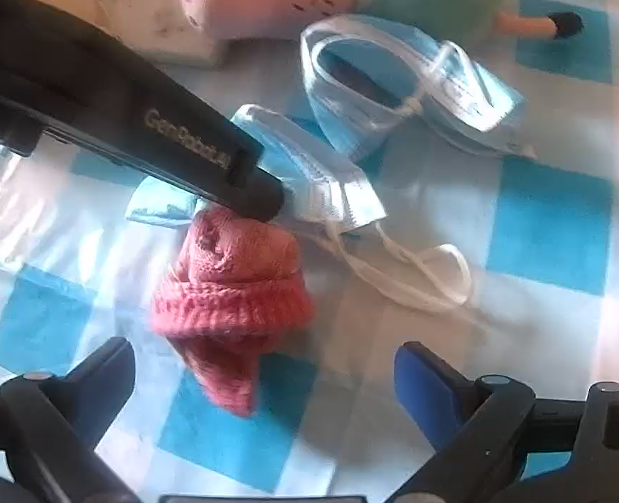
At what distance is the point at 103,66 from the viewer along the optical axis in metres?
0.09

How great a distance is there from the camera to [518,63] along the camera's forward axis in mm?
245

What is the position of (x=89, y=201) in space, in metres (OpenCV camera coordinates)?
(-0.114, -0.025, 0.257)

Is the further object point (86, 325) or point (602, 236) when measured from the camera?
point (86, 325)

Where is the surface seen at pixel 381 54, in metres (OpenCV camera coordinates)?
(0.032, -0.082, 0.211)

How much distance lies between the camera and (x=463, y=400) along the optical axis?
0.10 meters

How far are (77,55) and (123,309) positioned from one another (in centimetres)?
16.0

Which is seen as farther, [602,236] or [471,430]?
[602,236]

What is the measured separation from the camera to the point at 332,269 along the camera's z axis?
0.22 meters

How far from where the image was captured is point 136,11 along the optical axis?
0.904 feet

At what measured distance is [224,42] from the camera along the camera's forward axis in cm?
26.5

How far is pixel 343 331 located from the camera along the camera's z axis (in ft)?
0.69

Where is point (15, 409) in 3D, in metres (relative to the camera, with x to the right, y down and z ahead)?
(-0.048, 0.027, 0.075)

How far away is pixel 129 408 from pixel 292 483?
3.03 inches

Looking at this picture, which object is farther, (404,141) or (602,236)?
(404,141)

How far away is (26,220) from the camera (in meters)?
0.26

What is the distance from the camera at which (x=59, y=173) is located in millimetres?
268

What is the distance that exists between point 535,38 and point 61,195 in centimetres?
26.9

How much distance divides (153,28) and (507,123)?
197mm

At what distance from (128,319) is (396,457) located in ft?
0.43

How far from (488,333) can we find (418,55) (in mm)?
122

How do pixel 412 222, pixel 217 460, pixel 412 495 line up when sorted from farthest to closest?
pixel 412 222, pixel 217 460, pixel 412 495

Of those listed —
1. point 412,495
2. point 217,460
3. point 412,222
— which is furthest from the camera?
point 412,222
